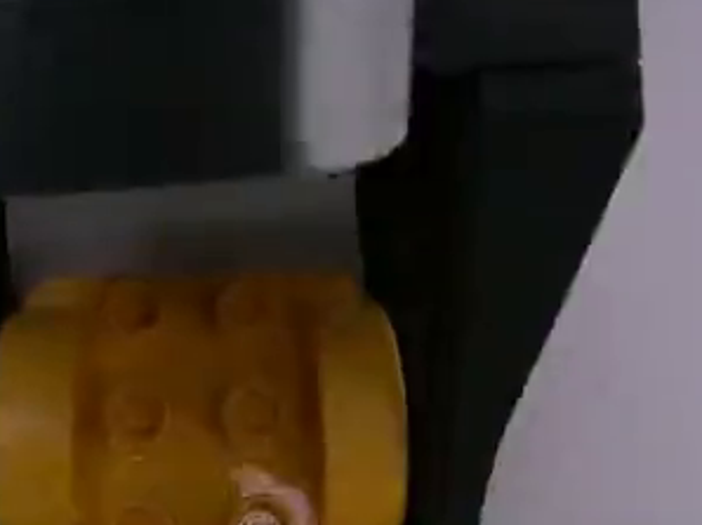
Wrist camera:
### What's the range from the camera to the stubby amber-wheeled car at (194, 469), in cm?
That's 11.1 centimetres.

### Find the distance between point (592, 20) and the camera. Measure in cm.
9.4 centimetres from the camera.

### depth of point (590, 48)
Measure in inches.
About 3.7 inches from the camera.

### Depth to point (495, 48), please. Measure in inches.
Somewhere near 3.7 inches.

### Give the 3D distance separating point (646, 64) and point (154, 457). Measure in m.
Just about 0.131 metres.

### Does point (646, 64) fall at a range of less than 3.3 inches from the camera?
no

